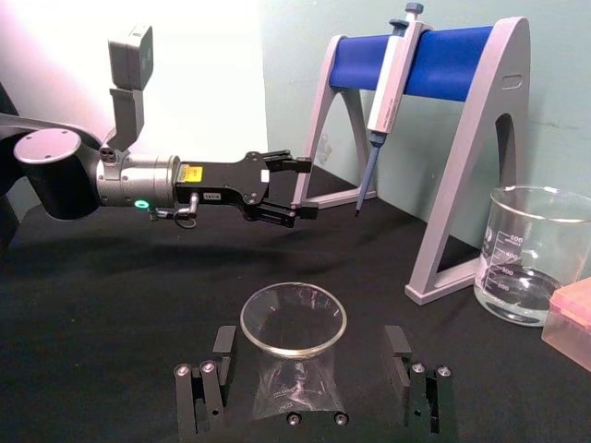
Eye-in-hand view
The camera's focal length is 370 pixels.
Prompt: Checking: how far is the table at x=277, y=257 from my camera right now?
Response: That's 485 millimeters.

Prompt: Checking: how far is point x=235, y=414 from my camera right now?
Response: That's 271 millimeters.

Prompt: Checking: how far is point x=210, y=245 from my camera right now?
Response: That's 520 millimeters.

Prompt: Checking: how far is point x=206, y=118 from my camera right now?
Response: That's 1043 millimeters.

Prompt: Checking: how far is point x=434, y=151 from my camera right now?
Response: That's 534 millimeters.

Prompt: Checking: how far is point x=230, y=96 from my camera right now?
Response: That's 1039 millimeters.

